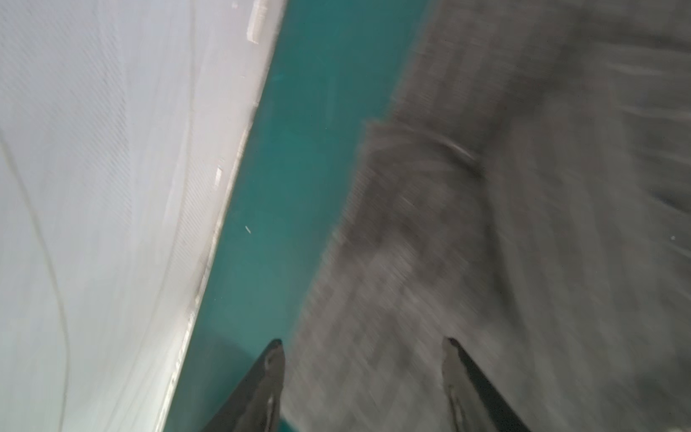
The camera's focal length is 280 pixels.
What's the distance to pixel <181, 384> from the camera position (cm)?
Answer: Roughly 23.6cm.
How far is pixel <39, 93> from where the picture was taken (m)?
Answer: It's 0.136m away.
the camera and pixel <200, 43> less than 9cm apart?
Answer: No
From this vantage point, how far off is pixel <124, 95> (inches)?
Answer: 6.3in from the camera.
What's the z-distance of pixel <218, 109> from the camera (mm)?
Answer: 197mm from the camera.
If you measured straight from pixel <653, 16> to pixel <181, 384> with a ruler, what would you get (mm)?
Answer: I'd say 332mm.
